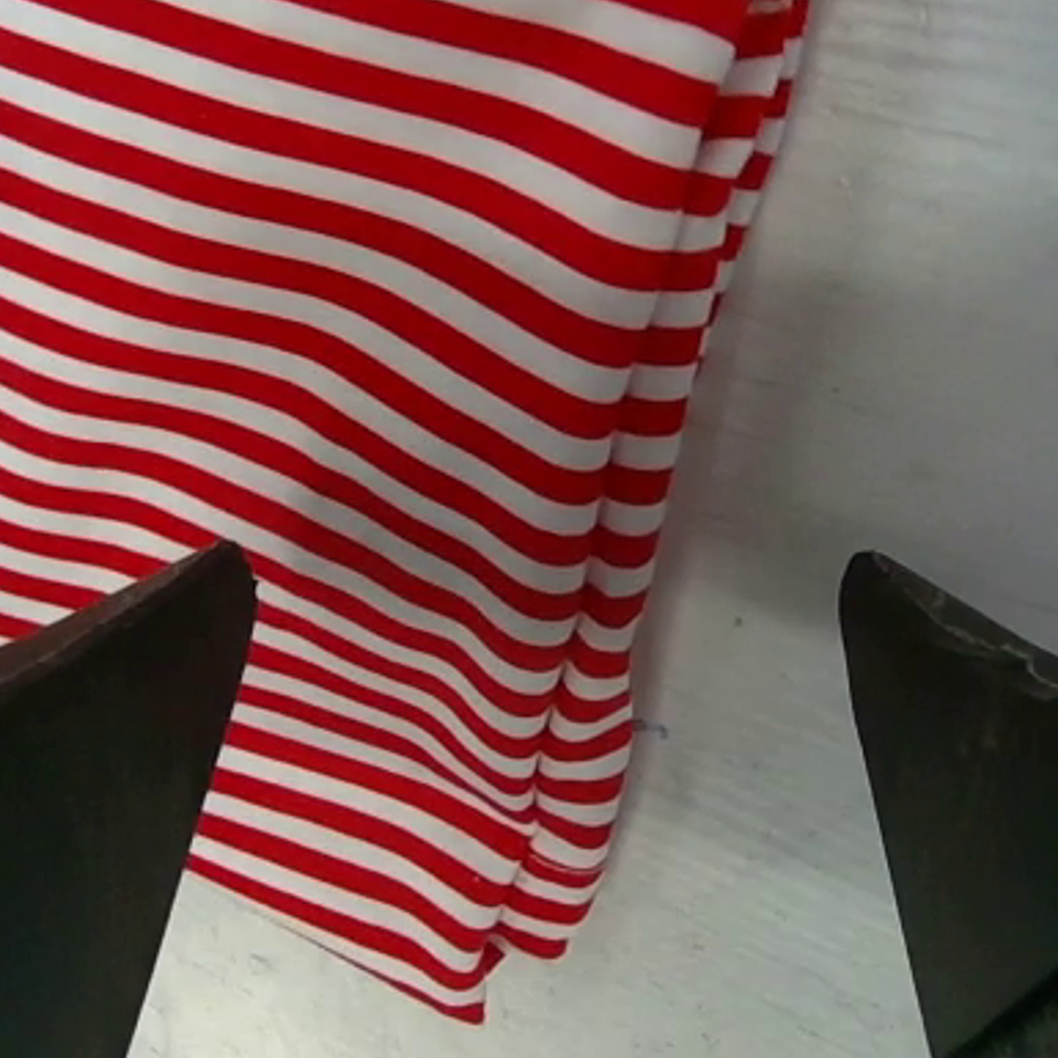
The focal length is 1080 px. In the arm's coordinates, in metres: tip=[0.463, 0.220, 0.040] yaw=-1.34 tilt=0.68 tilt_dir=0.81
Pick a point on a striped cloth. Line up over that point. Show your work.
Striped cloth: at (177, 193)
Spot straight below the gripper: (543, 578)
Offset right in the picture ≈ -0.057 m
Offset up in the picture ≈ 0.050 m
Picture right, in the arm's axes = (cos(yaw), sin(yaw)) = (cos(-1.34), sin(-1.34)) = (0.229, -0.973)
Picture up, in the arm's axes = (-sin(yaw), cos(yaw)) = (0.973, 0.229)
Move = offset right × picture right + offset up × picture up = -0.057 × (0.229, -0.973) + 0.050 × (0.973, 0.229) = (0.036, 0.067) m
New position = tip + move = (0.463, 0.220) + (0.036, 0.067) = (0.499, 0.287) m
Length of the move = √(0.036² + 0.067²) = 0.076 m
Lined up before moving (within 0.02 m)? 0.076 ≥ 0.02, so no
